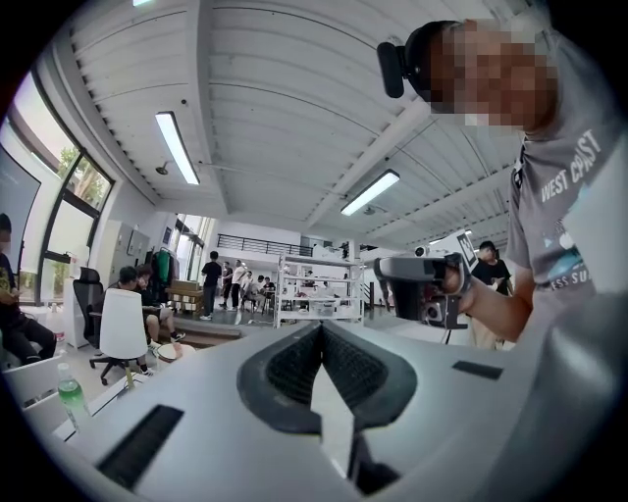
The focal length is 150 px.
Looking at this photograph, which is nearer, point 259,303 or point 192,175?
point 192,175

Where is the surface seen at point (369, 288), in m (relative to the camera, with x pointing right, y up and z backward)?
(2.095, -1.533, -5.525)

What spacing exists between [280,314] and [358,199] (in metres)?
2.500

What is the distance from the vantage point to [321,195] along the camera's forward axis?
8.834 feet

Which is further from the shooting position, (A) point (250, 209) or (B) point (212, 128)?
(A) point (250, 209)

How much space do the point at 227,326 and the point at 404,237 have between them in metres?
5.482

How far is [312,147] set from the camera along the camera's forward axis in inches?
65.07

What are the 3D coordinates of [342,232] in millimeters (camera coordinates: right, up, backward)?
(756, 477, -4097)

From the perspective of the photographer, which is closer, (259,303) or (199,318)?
(199,318)

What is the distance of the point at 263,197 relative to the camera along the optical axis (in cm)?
277.9

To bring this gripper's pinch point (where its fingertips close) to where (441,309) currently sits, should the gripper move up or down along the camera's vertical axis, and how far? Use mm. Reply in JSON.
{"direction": "down", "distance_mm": 32}

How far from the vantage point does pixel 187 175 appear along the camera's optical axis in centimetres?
152.8

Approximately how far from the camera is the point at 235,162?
1.838 metres

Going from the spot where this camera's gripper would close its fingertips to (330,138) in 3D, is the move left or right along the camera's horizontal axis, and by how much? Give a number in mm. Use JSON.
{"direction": "right", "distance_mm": 159}

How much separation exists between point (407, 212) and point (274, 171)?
2.900 m

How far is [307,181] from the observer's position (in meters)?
2.319

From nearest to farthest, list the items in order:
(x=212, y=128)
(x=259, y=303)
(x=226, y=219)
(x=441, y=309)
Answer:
(x=441, y=309)
(x=212, y=128)
(x=226, y=219)
(x=259, y=303)

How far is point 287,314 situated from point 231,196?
2.725m

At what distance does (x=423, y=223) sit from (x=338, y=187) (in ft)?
8.748

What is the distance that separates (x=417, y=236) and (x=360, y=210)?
2627mm

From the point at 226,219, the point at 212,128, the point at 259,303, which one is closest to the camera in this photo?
the point at 212,128

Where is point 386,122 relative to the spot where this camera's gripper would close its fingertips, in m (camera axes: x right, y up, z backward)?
(0.740, 1.422, -1.091)

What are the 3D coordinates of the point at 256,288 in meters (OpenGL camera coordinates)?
(-1.901, -1.252, -4.478)

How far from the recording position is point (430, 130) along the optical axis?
3.779ft

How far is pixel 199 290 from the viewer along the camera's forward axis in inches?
123.28

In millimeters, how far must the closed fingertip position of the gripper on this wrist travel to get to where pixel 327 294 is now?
3343

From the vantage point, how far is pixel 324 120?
1.272m
